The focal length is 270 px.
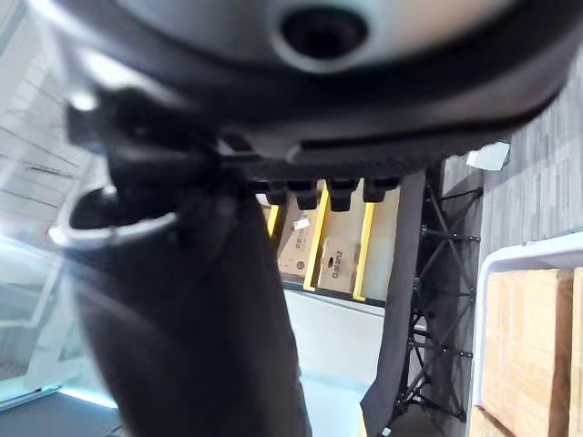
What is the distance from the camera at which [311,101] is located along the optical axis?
43 mm

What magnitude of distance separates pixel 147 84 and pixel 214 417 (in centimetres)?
7.2

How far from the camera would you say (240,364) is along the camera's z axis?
0.067 m

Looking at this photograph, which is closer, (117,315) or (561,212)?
(117,315)

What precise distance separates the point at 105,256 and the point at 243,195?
0.029 meters

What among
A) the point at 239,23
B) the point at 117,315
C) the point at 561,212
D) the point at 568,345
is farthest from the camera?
the point at 561,212

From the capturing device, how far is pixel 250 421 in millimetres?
69

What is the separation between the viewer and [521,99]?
0.044 meters

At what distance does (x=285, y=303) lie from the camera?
0.077 metres

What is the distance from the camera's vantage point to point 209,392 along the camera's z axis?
0.065 m

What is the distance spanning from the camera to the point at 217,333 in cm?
6.4

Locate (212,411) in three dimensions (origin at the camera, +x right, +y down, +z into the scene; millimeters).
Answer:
(-20, 45, 66)

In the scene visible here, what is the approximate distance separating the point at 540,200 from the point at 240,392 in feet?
4.588

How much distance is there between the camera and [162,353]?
0.198 ft

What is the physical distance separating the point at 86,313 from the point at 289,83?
5.8cm

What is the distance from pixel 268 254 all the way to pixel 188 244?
1.8cm

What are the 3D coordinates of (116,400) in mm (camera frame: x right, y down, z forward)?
(-40, 39, 60)

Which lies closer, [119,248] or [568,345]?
[119,248]

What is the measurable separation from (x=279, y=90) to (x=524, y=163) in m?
1.576

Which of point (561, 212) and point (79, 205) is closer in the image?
point (79, 205)

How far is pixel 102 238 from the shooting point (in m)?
0.054

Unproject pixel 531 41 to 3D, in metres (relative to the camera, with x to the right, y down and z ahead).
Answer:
(0.031, -0.024, 0.035)

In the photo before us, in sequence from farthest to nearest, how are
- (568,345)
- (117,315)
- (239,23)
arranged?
(568,345)
(117,315)
(239,23)
